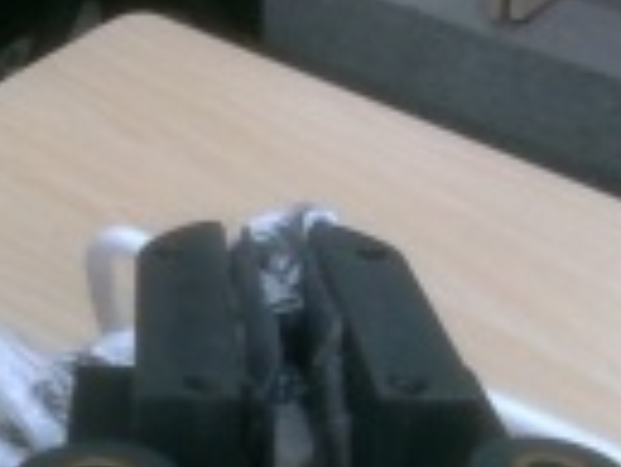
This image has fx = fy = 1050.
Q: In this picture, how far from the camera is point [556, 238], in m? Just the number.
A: 0.55
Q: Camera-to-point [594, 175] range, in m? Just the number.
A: 1.58
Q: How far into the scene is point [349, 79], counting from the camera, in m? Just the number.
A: 1.80
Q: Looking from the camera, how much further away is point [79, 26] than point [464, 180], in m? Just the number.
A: 1.08
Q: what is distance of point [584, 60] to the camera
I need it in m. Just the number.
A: 1.80
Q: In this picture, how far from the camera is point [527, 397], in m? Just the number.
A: 0.47
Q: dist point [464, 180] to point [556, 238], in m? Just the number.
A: 0.06
